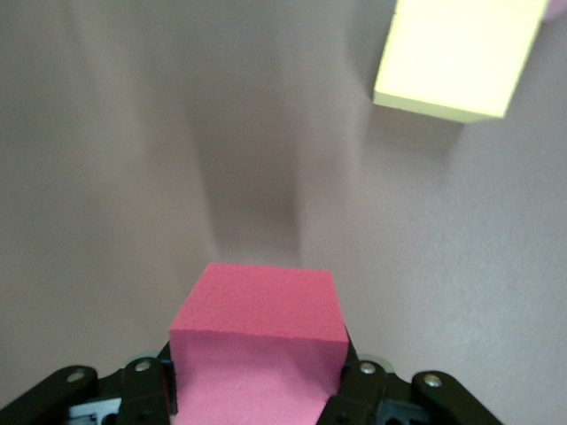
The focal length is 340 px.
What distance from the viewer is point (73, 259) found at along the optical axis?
1.032ft

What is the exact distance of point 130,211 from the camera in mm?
289

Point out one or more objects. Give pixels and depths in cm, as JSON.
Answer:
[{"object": "bright pink cube", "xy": [258, 346], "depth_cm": 11.3}, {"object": "pale yellow foam cube", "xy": [456, 57], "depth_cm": 15.2}]

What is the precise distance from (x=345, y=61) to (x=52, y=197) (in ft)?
0.900

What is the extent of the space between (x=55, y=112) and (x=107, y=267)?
13.9 cm

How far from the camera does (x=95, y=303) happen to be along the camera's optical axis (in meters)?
0.320

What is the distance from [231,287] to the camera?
143mm

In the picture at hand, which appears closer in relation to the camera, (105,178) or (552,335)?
(552,335)

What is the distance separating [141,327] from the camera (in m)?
0.314

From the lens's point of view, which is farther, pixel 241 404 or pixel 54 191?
pixel 54 191

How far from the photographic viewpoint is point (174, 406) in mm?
119

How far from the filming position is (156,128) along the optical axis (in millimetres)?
266

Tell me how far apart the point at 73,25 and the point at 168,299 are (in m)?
0.232

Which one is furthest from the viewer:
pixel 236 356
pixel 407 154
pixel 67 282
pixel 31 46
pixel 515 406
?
pixel 67 282

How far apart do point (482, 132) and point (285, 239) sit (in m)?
0.150

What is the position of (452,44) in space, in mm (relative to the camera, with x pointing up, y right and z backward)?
(76, 74, -151)

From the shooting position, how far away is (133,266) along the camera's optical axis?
0.301 m

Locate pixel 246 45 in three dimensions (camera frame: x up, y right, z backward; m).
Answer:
(0.118, -0.027, -0.236)
